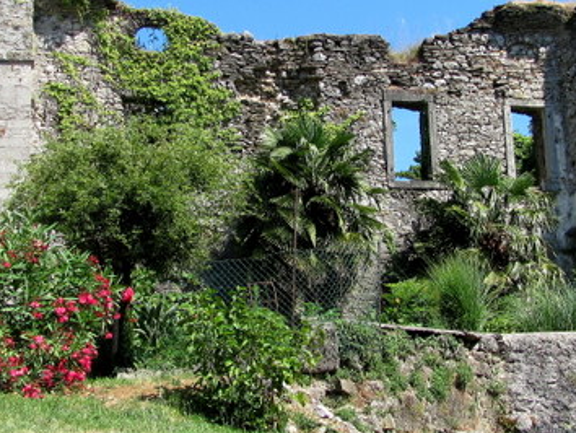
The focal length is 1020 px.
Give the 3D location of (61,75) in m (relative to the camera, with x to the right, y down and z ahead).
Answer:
(-4.16, -2.58, 18.57)

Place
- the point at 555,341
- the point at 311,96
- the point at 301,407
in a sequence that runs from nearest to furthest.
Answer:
the point at 301,407
the point at 555,341
the point at 311,96

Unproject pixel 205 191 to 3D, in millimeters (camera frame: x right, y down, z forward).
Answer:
(-1161, -357, 14365)

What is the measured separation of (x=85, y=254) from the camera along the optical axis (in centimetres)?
1155

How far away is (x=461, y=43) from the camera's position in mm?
20373

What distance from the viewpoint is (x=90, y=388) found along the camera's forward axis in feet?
37.0

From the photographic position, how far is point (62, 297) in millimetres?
11117

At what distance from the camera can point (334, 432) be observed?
10133 mm

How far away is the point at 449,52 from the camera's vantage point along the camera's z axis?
66.4 ft

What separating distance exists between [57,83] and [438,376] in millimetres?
9758

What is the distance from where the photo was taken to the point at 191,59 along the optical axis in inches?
765

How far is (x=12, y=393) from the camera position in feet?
34.2

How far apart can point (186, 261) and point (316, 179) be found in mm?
3634

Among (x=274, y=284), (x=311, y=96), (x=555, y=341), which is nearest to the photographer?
(x=555, y=341)

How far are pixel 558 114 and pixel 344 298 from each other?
6249 millimetres

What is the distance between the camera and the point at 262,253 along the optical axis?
16.4 meters

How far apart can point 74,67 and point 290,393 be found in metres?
10.1

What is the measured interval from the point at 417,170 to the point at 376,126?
3.52 meters

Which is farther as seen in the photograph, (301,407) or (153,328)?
(153,328)

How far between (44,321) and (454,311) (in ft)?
20.3

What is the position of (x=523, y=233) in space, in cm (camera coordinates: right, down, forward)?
(390, 28, 1692)

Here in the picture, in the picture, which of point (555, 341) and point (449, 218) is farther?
point (449, 218)

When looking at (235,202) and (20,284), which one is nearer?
(20,284)
